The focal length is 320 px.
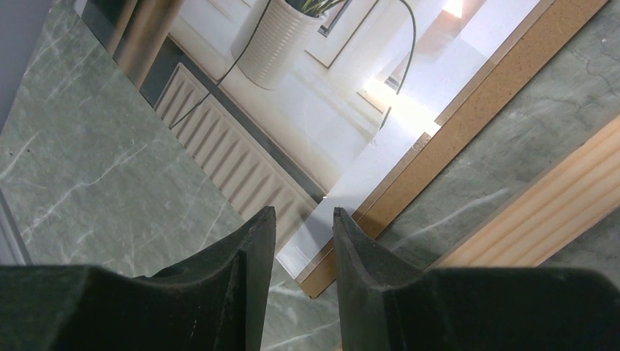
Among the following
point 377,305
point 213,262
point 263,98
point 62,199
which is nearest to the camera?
point 377,305

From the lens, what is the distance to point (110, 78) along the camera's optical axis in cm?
25.1

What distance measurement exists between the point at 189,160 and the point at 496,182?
17.6cm

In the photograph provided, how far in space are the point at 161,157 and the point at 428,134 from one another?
7.08 inches

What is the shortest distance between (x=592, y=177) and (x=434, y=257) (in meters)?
0.064

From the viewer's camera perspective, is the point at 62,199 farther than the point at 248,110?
Yes

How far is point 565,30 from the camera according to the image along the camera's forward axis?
11.4 centimetres

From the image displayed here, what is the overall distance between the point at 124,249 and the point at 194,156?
0.349 ft

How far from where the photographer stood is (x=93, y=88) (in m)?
0.263

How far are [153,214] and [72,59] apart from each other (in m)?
0.174

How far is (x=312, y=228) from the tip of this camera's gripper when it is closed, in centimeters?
1.5

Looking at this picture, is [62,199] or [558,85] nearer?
[558,85]

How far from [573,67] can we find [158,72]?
0.757 ft

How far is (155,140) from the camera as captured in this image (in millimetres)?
225

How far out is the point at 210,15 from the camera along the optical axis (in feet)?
0.639

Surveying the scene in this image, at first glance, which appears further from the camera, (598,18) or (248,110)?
(248,110)

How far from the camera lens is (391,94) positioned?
14.2 cm

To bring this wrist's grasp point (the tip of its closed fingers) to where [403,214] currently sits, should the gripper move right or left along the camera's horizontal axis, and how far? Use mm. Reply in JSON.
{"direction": "right", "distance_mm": 46}

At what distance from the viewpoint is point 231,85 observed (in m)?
0.187

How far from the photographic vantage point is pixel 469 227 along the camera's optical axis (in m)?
0.132

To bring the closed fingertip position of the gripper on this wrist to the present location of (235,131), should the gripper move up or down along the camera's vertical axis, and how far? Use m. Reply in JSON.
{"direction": "up", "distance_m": 0.043}

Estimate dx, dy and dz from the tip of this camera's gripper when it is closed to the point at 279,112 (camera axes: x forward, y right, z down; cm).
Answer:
(2.1, -1.4, -5.2)

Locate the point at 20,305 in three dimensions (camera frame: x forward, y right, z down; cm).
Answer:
(3.1, -2.9, 1.3)

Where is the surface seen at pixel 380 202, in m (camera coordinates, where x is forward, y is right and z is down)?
(0.146, 0.030, 0.013)

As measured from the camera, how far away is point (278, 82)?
171 millimetres

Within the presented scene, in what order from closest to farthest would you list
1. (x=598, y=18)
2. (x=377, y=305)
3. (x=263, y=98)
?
(x=377, y=305) → (x=598, y=18) → (x=263, y=98)

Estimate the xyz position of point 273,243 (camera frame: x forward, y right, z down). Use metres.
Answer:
(0.135, -0.018, 0.029)
